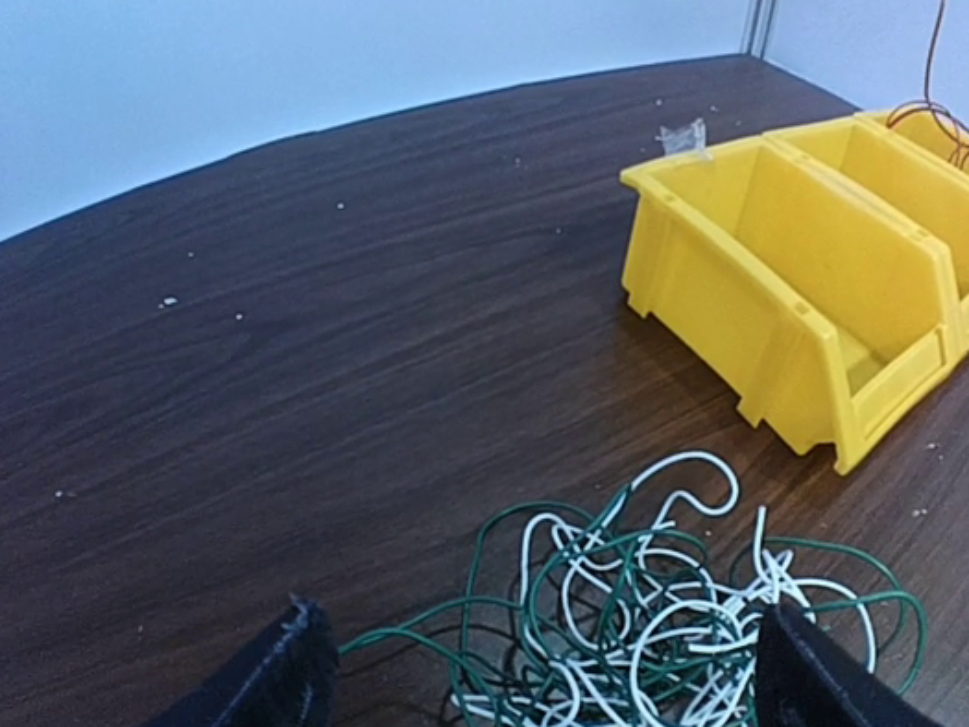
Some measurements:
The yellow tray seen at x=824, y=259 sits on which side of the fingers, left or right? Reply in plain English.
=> For the yellow tray seen at x=824, y=259, it's right.
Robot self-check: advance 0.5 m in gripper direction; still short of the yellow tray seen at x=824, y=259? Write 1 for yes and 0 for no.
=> 0
